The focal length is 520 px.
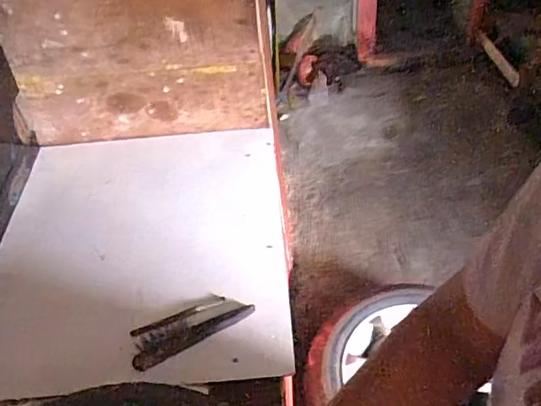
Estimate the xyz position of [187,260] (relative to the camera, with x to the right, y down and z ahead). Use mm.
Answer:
(-153, 106, 957)

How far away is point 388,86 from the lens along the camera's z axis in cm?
240.2

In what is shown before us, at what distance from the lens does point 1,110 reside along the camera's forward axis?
113.9cm

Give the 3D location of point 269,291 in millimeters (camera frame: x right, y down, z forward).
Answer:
(-2, 153, 899)

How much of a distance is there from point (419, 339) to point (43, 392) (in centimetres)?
62.3

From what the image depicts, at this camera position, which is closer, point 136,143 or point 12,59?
point 12,59

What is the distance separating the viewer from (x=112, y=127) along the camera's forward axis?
1208 millimetres

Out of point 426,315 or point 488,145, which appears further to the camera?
point 488,145

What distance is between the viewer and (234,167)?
45.49 inches

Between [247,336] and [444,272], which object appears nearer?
[247,336]

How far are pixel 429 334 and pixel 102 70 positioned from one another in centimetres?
91.2

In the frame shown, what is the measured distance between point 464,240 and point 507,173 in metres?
0.39

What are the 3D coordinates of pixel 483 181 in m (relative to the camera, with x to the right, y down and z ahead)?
(0.820, -0.081, 1.977)

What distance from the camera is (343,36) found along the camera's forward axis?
2.40m

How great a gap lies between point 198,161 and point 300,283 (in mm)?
670

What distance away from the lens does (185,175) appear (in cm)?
111.0

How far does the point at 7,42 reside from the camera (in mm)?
1058

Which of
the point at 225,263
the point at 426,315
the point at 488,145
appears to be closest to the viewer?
the point at 426,315

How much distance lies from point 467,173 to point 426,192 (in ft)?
0.64

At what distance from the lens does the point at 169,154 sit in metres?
1.16

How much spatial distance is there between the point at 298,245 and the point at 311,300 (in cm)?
25.7

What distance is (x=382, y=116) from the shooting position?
229.1cm

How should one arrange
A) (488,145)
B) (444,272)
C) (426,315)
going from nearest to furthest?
(426,315)
(444,272)
(488,145)
